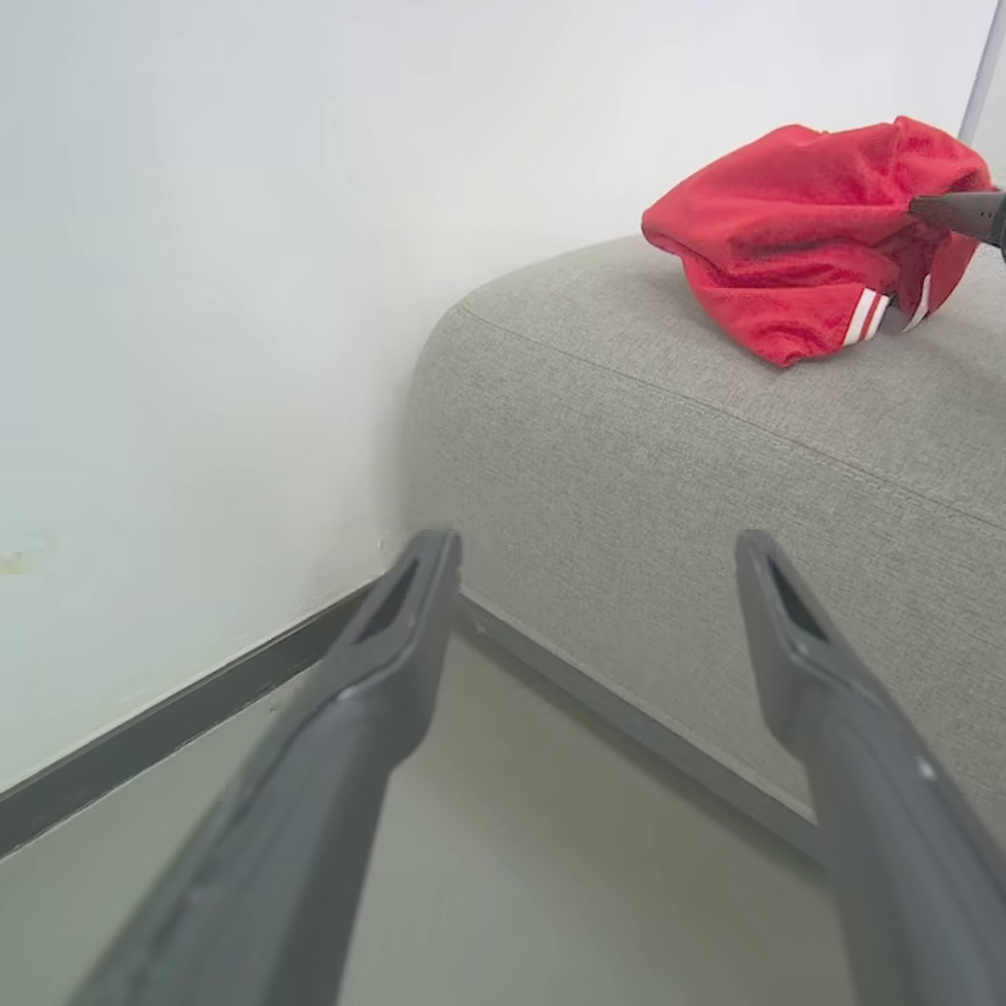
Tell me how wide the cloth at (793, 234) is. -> 0.182 m
